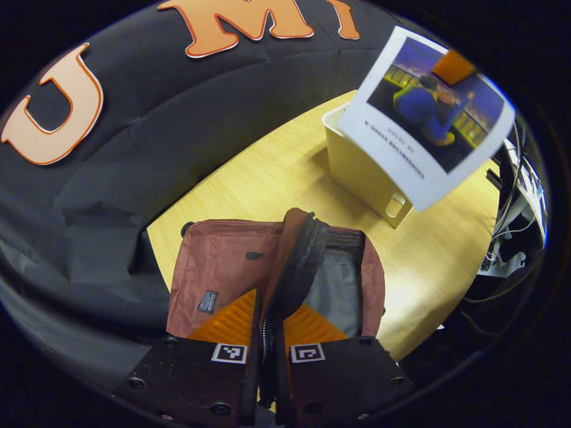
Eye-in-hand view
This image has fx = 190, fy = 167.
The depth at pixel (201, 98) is 13.1 inches.
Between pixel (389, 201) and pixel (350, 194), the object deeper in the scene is pixel (350, 194).
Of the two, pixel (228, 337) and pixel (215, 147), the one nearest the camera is pixel (228, 337).
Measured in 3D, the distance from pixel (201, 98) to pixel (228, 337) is 19.1 inches.
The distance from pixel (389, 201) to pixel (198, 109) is 19.0 inches.
